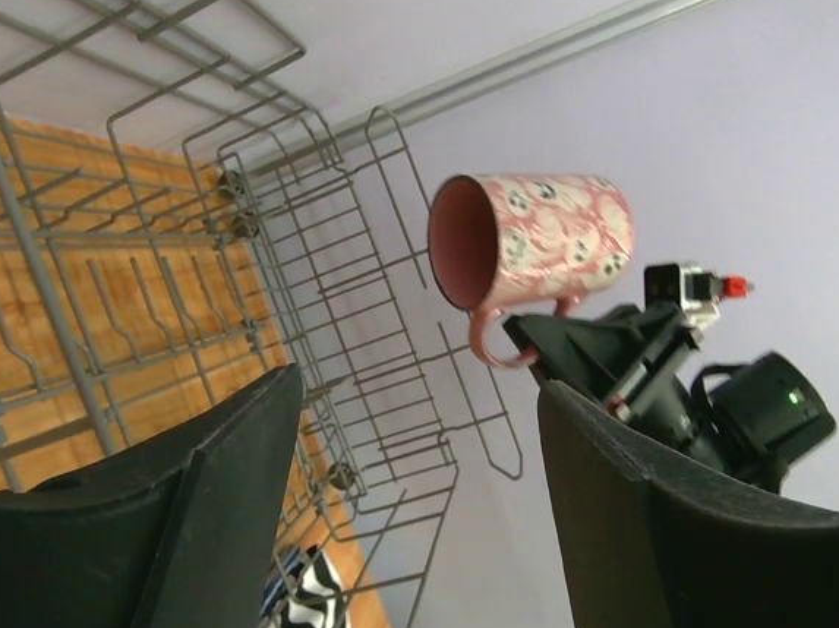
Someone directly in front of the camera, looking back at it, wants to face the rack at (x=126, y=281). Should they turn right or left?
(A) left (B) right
(B) right
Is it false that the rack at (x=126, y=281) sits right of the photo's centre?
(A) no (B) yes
(B) yes
